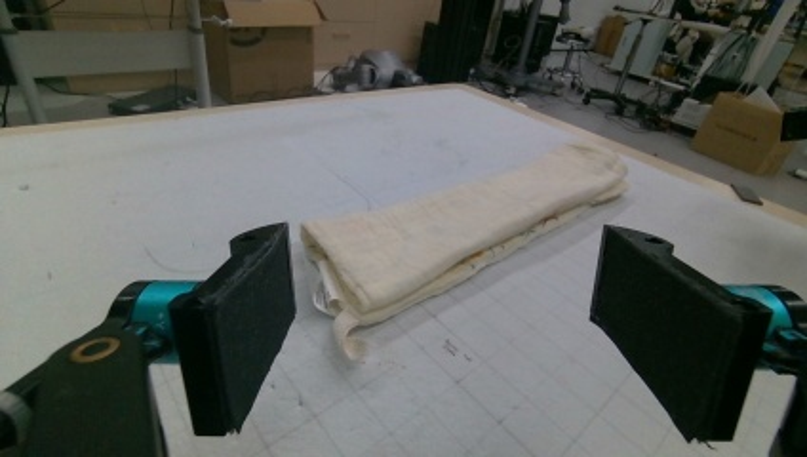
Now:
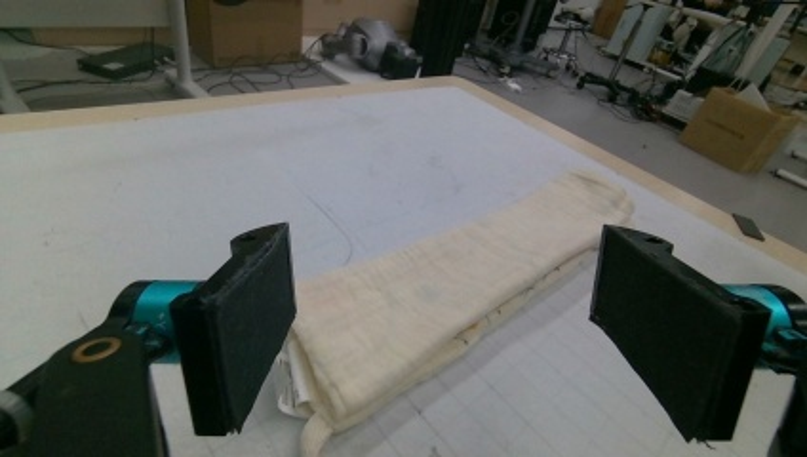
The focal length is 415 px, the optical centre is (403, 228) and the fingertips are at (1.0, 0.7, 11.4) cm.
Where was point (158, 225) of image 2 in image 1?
[204, 191]
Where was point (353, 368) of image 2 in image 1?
[375, 276]
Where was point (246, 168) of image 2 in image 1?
[274, 151]
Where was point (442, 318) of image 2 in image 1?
[450, 243]
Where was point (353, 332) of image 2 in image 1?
[373, 254]
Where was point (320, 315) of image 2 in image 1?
[344, 239]
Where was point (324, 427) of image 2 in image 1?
[351, 318]
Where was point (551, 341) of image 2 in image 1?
[551, 271]
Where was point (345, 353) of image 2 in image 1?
[367, 265]
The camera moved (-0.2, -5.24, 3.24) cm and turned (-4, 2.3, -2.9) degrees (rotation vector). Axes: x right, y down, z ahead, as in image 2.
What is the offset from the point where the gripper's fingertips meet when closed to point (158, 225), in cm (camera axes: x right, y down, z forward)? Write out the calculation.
In image 1: (204, 191)
Lens distortion: small
Corrected for the turn = (204, 191) rotated by (4, -2.3, 2.9) degrees = (184, 150)
Disparity in y = 150 - 225 = -75 px
Pixels from centre = 150 - 228 = -78 px
Depth = (focal length * move down - pixels from centre * move ahead) / disparity = (415 * (-5.24) - (-78) * 3.24) / (-75) = (-2174.6 - (-252.72)) / (-75) = -1921.88 / (-75) = 25.6 cm
Right of the camera: about -15.3 cm
Down from the camera: about -0.2 cm
From the fingertips = (right, down, depth) - fingertips = (-15.3, -0.2, 25.6) - (1.0, 0.7, 11.4) = (-16.3, -0.9, 14.2) cm
Between the fingers? no
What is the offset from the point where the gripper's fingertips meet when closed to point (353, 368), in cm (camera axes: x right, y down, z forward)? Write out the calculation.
In image 1: (375, 276)
Lens distortion: small
Corrected for the turn = (375, 276) rotated by (4, -2.3, 2.9) degrees = (357, 245)
Disparity in y = 245 - 368 = -123 px
Pixels from centre = 245 - 228 = 17 px
Depth = (focal length * move down - pixels from centre * move ahead) / disparity = (415 * (-5.24) - 17 * 3.24) / (-123) = (-2174.6 - 55.08) / (-123) = -2229.68 / (-123) = 18.1 cm
Right of the camera = (x - centre x) * depth / focal length = (353 - 403) * 18.1 / 415 = -2.2 cm
Down from the camera = (y - centre y) * depth / focal length = (368 - 228) * 18.1 / 415 = 6.1 cm
From the fingertips = (right, down, depth) - fingertips = (-2.2, 6.1, 18.1) - (1.0, 0.7, 11.4) = (-3.2, 5.4, 6.7) cm
Between the fingers? no
